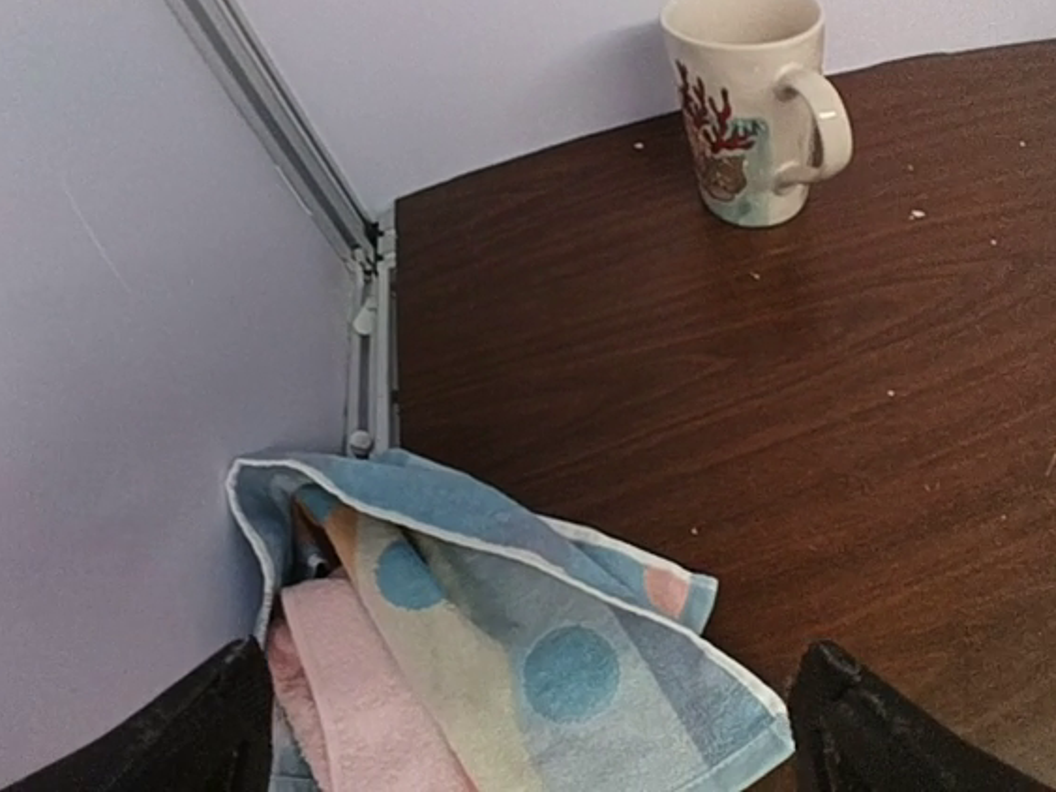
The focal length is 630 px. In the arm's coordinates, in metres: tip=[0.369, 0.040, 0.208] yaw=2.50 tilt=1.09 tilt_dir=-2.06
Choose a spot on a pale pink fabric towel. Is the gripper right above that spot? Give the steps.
Pale pink fabric towel: pixel (364, 734)
Where the gripper would land: (645, 730)
Offset right in the image ≈ -0.121 m
Offset up in the image ≈ -0.003 m
Image right, in the arm's axes = (cos(yaw), sin(yaw)) = (cos(2.50), sin(2.50)) = (-0.801, 0.598)
Image up, in the arm's axes = (-sin(yaw), cos(yaw)) = (-0.598, -0.801)
Move = offset right × image right + offset up × image up = -0.121 × (-0.801, 0.598) + (-0.003) × (-0.598, -0.801) = (0.099, -0.070) m
Goal = tip + move = (0.369, 0.040) + (0.099, -0.070) = (0.468, -0.030) m
Length of the move = √(0.099² + (-0.070)²) = 0.121 m
Lined up (within 0.02 m)? 0.121 ≥ 0.02, so no
